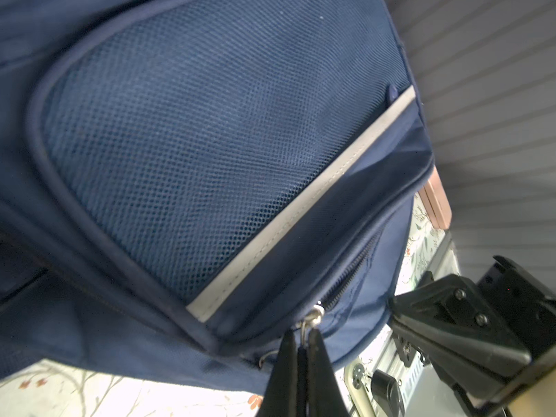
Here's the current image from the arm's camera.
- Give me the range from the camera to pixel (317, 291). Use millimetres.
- Depth: 94 millimetres.
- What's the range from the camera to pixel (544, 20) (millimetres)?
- About 379 millimetres from the camera.
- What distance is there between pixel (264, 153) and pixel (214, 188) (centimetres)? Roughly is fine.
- It's about 3 centimetres.
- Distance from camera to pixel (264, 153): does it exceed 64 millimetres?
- Yes
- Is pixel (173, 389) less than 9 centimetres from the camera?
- No
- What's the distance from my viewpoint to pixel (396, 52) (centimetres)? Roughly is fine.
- I'd say 17 centimetres.
